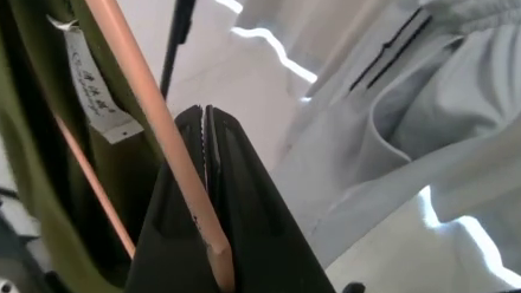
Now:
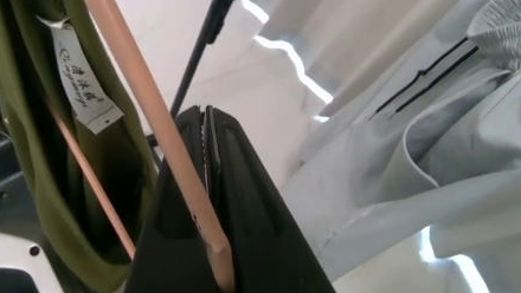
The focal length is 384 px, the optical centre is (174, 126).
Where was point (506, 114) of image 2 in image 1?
[462, 80]
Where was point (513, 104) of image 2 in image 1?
[468, 69]
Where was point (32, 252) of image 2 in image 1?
[4, 289]
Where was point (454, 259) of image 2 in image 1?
[459, 221]
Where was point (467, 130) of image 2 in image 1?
[428, 101]
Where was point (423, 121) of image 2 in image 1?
[388, 96]
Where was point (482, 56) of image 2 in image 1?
[436, 23]
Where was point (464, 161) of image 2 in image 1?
[431, 132]
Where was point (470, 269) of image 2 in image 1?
[476, 229]
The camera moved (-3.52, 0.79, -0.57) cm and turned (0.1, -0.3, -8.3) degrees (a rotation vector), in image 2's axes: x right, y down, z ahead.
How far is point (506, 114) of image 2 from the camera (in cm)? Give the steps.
Same point in image 1: (462, 80)
Lens distortion: too large to triangulate
Estimated depth ≈ 30.7 cm
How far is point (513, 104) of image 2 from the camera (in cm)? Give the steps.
Same point in image 1: (468, 69)
Lens distortion: too large to triangulate
Estimated depth ≈ 30.5 cm
